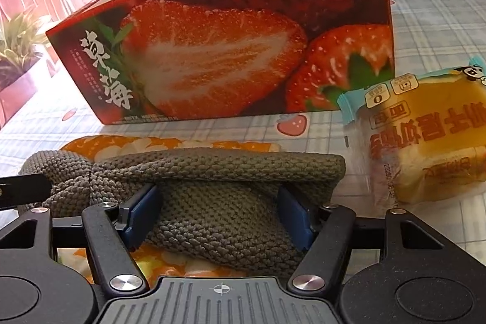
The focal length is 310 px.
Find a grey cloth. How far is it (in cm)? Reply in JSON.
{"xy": [207, 185], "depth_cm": 13.3}
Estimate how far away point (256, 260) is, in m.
0.114
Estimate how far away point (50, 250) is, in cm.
6.4
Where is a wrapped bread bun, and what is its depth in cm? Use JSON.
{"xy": [440, 140], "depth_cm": 12.9}
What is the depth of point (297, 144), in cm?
22.2
